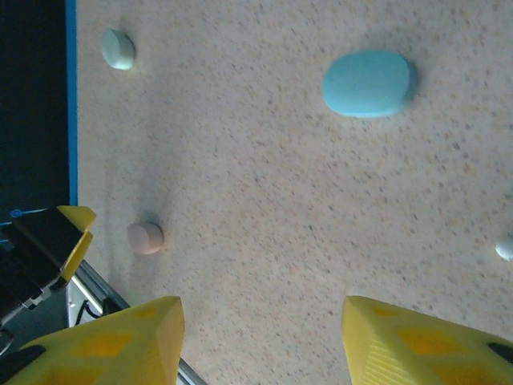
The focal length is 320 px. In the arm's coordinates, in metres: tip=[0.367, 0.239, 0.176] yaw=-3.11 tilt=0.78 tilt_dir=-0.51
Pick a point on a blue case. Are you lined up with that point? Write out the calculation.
Blue case: at (369, 83)
Going straight down, the gripper lands at: (414, 229)
Offset right in the picture ≈ -0.022 m
Offset up in the picture ≈ 0.095 m
Picture right, in the arm's axes = (cos(yaw), sin(yaw)) = (cos(-3.11), sin(-3.11)) = (-1.000, -0.032)
Picture up, in the arm's axes = (-sin(yaw), cos(yaw)) = (0.032, -1.000)
Move = offset right × picture right + offset up × picture up = -0.022 × (-1.000, -0.032) + 0.095 × (0.032, -1.000) = (0.025, -0.094) m
Target = tip + move = (0.367, 0.239) + (0.025, -0.094) = (0.392, 0.145) m
Length of the move = √(0.025² + (-0.094)²) = 0.097 m
Lined up (within 0.02 m)? 0.097 ≥ 0.02, so no
